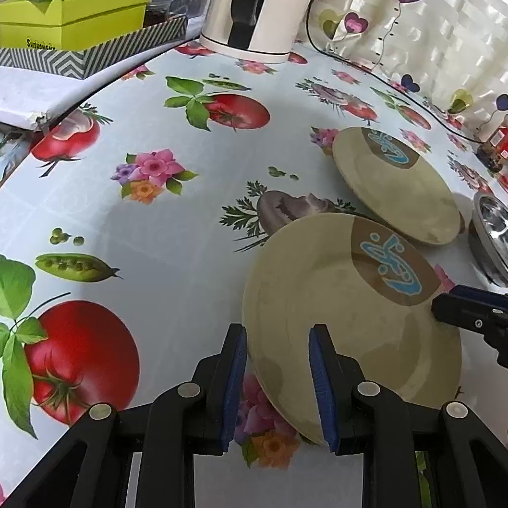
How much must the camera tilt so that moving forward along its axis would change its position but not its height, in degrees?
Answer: 55
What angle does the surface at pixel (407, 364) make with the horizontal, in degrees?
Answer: 9
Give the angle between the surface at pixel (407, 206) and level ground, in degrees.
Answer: 2
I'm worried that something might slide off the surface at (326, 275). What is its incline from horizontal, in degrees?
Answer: 14
